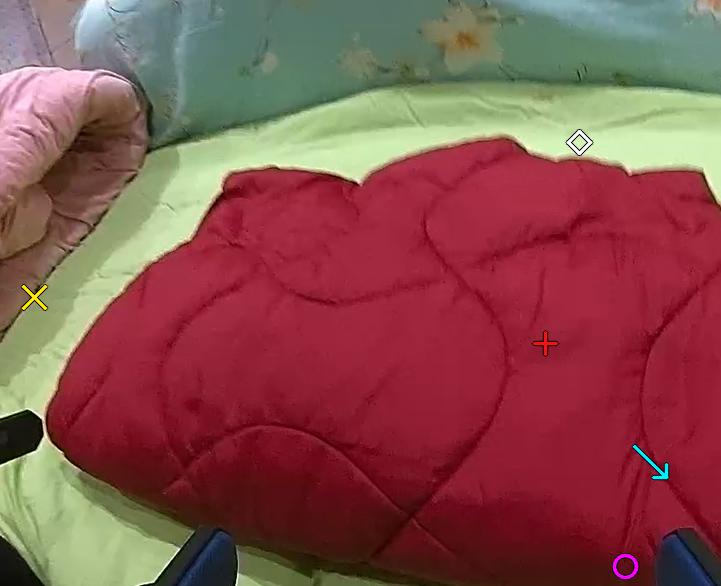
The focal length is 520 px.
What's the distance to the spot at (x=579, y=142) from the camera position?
54.8 cm.

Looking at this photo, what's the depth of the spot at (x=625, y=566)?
15.8 cm.

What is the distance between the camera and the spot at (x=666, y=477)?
16.6 cm.

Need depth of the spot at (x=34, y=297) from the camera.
67.0 cm.

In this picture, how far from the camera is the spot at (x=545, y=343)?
21.7 cm.

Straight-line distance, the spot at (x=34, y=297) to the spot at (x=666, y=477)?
79.6 cm.

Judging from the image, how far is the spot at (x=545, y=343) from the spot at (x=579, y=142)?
42.2 cm.

